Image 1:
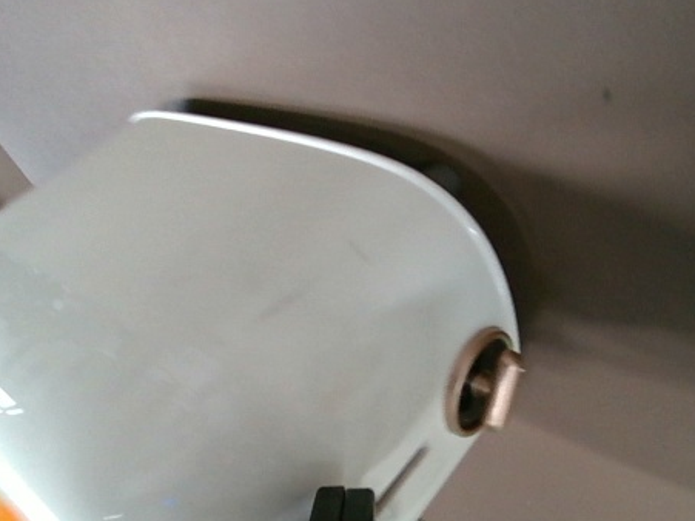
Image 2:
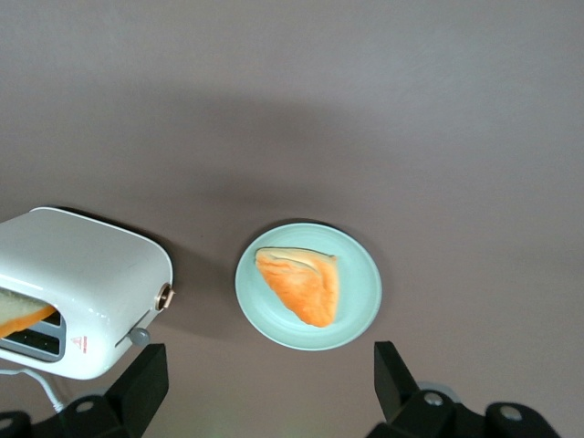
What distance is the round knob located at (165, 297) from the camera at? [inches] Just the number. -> 19.3
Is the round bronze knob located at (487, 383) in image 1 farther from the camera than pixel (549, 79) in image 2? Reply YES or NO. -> NO
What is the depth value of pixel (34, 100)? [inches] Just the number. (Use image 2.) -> 18.3
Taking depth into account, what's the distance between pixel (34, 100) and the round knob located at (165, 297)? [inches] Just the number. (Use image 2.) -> 12.5
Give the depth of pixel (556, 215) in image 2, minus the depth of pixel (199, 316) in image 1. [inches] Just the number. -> 10.6
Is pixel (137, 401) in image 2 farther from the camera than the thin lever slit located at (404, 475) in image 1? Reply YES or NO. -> NO
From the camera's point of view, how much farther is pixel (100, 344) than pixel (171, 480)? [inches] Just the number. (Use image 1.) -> 0.9
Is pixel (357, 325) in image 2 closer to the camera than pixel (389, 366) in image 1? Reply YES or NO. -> NO
